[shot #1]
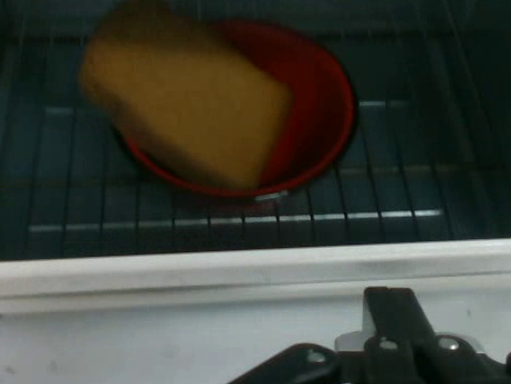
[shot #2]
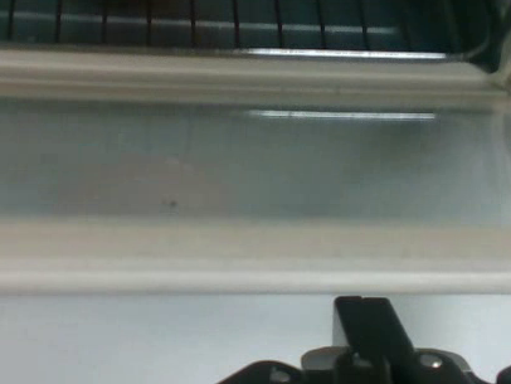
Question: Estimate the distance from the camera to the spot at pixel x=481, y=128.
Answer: 41.9 cm

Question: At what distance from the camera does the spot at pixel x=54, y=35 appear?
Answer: 43.1 cm

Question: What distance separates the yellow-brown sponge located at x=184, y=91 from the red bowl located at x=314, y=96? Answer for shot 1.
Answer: 9.4 cm

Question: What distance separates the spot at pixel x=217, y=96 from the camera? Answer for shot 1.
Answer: 43.0 cm

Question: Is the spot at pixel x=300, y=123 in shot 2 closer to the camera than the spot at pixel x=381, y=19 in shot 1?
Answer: yes

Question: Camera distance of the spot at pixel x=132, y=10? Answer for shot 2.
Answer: 44.6 cm

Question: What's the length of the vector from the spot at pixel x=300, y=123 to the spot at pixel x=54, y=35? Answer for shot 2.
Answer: 14.8 cm

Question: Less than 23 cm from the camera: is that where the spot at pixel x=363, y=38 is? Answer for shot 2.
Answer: no

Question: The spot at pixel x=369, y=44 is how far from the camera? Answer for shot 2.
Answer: 45.2 cm

